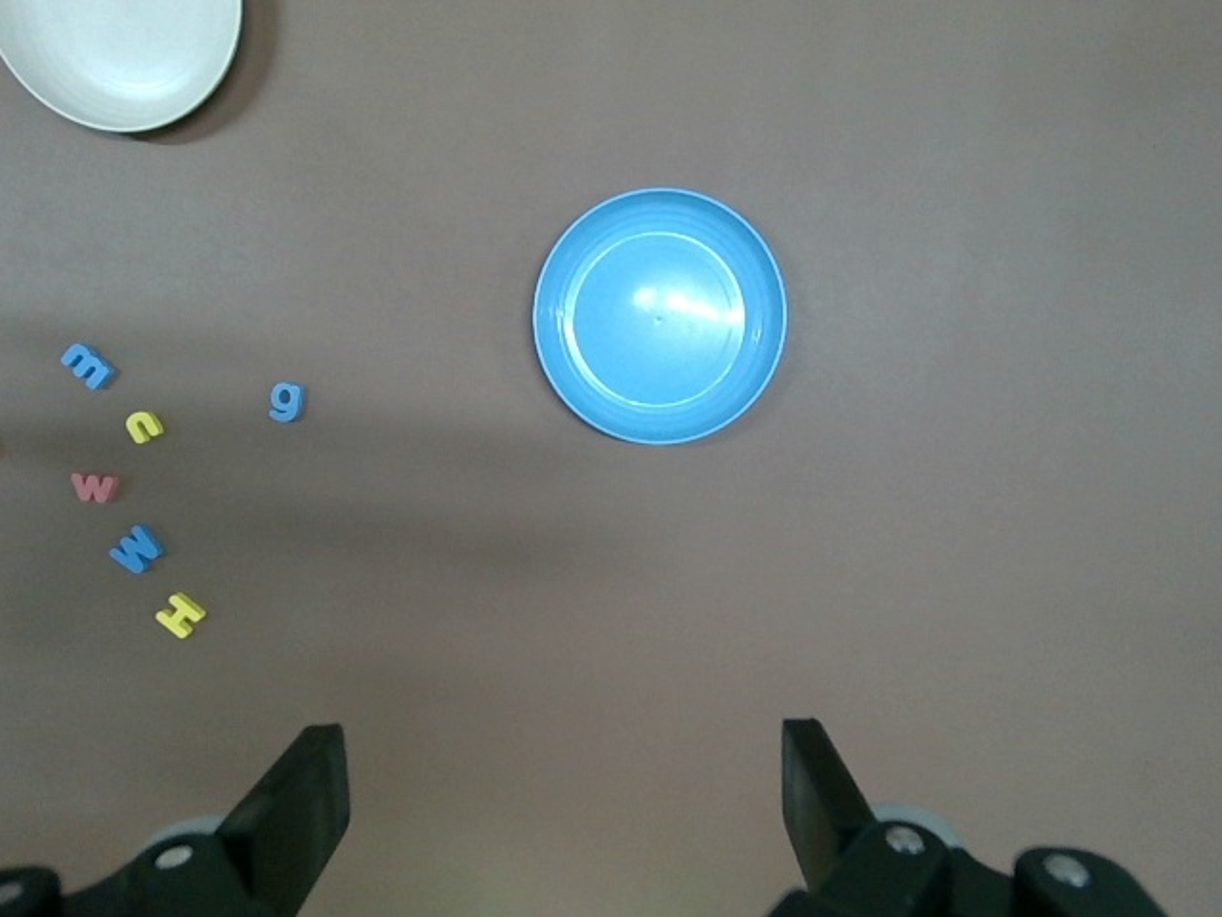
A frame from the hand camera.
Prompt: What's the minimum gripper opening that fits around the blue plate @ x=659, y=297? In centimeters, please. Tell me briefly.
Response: In reality, the blue plate @ x=659, y=297 is 19.7 cm wide.

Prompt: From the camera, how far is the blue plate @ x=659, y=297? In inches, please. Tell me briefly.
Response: From the viewpoint of this photo, the blue plate @ x=659, y=297 is 23.3 in away.

